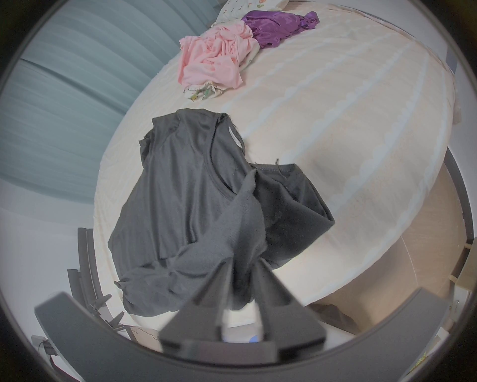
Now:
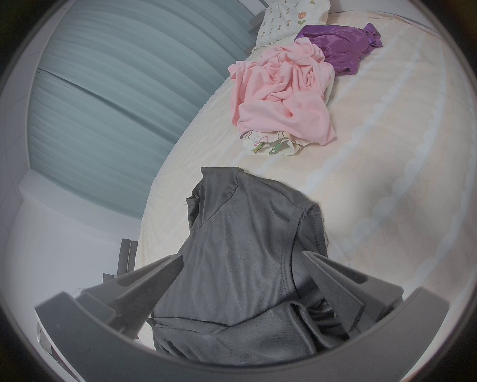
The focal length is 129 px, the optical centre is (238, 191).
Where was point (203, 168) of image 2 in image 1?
[153, 119]
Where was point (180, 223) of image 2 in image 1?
[133, 171]
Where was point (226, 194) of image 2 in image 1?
[172, 128]
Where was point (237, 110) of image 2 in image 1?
[182, 71]
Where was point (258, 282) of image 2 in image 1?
[190, 172]
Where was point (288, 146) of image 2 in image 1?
[213, 91]
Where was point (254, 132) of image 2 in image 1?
[192, 85]
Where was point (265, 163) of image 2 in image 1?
[199, 105]
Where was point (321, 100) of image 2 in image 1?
[231, 59]
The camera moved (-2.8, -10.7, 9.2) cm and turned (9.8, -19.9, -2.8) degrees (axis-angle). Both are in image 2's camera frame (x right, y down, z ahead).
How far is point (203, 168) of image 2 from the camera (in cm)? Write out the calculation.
Match in image 1: (153, 119)
Lens distortion: too large to triangulate
Estimated depth ≈ 33.4 cm
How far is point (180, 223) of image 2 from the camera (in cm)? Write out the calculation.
Match in image 1: (133, 171)
Lens distortion: too large to triangulate
Estimated depth ≈ 35.7 cm
